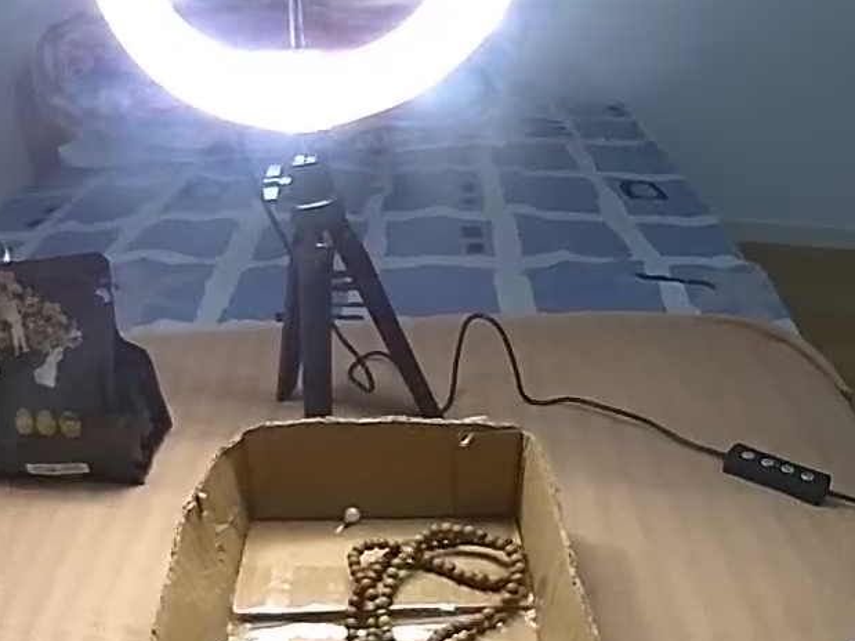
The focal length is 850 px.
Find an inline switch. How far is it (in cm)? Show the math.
Location: (778, 467)
Edge pixels: (722, 454), (829, 493)
Size in the image = sqrt((829 - 722)^2 + (493 - 454)^2) = 114 px
Physical size ≈ 7.3 cm
Depth = focal length * physical size / size in the image = 850 * 7.3 / 114 = 54.4 cm
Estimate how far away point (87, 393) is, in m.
0.459
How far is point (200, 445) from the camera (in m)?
0.534
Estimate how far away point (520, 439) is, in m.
0.459
